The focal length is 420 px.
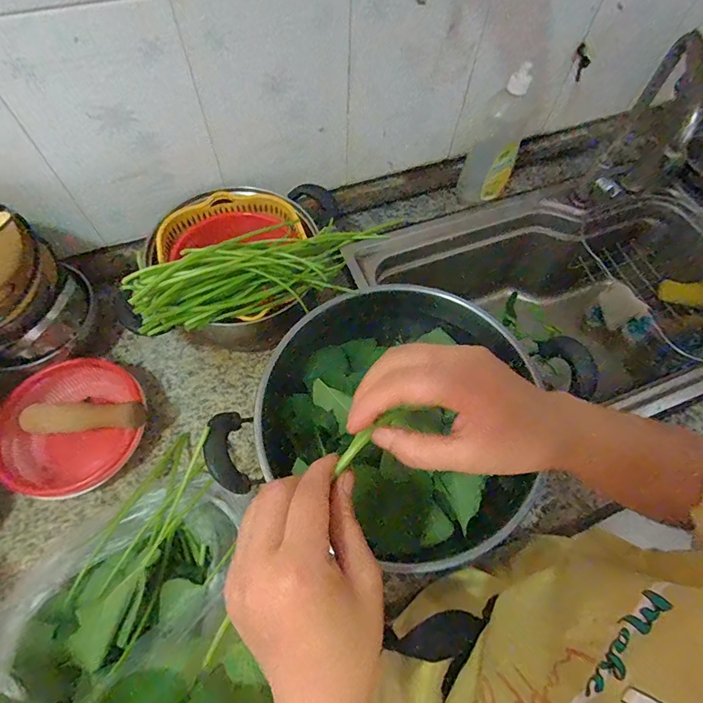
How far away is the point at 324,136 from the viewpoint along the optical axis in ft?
2.124

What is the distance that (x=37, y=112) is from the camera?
1.585 feet

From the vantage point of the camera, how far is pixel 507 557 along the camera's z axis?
1.360 feet

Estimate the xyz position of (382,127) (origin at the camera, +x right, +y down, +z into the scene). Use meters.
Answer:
(0.051, -0.365, 0.687)

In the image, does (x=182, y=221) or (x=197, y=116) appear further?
(x=182, y=221)

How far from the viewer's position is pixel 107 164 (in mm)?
560

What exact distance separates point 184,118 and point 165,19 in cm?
10.9

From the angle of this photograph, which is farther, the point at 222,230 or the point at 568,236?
the point at 568,236

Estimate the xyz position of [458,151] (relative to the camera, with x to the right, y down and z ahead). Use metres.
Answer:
(0.195, -0.364, 0.767)

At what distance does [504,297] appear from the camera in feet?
3.332

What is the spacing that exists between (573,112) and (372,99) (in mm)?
563

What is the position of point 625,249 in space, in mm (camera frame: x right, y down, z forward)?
(571, -213, 877)

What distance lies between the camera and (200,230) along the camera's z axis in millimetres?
627

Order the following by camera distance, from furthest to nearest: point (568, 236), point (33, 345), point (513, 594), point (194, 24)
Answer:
point (568, 236) > point (33, 345) > point (194, 24) > point (513, 594)

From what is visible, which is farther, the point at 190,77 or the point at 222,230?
the point at 222,230

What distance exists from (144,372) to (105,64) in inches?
15.06

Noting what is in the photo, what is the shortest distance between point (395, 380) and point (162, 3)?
0.487m

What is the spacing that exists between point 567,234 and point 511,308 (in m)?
0.217

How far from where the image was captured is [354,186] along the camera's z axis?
2.444 ft

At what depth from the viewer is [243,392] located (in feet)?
1.999

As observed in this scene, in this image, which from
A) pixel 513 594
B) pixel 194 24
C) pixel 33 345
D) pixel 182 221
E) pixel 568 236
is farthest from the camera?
pixel 568 236

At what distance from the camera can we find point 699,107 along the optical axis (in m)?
0.815

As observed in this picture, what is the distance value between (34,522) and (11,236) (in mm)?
350
